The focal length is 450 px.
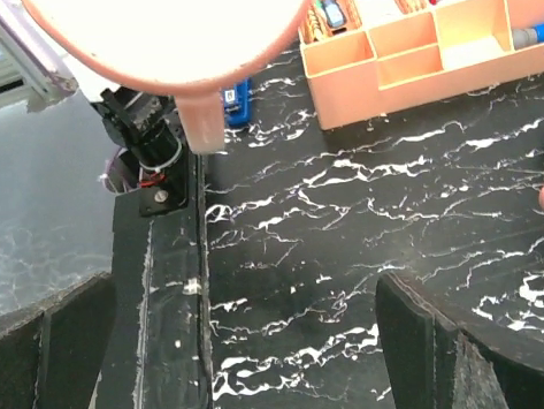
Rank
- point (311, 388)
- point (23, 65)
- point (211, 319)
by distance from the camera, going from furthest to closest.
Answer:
point (23, 65)
point (211, 319)
point (311, 388)

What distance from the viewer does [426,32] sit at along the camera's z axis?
569 mm

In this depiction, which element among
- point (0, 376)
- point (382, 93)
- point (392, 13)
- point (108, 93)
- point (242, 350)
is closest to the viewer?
point (0, 376)

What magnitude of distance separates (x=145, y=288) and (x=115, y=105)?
0.718 ft

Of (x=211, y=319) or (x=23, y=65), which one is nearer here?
(x=211, y=319)

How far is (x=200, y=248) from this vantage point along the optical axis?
55.4 centimetres

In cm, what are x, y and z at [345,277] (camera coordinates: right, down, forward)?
(7.7, 7.6, 47.4)

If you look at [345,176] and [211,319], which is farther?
[345,176]

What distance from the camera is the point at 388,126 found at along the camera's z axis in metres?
0.583

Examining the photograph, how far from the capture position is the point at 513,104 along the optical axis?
547 millimetres

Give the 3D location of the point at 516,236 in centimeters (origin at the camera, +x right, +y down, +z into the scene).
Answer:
(24.4, 3.2, 44.7)

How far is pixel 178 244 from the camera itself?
0.568 meters

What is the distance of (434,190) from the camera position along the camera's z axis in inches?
19.92

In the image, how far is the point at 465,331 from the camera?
0.302ft

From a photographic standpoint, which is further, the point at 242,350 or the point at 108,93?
the point at 108,93

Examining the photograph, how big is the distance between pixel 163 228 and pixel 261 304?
0.186 metres

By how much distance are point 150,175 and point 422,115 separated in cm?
37.4

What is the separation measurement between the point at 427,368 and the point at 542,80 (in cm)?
56.9

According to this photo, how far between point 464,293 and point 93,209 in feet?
1.646

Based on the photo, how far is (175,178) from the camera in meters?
0.629

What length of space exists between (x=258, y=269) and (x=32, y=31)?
638 mm

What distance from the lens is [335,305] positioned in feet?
1.502

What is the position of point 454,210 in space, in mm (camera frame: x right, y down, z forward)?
(196, 6, 484)
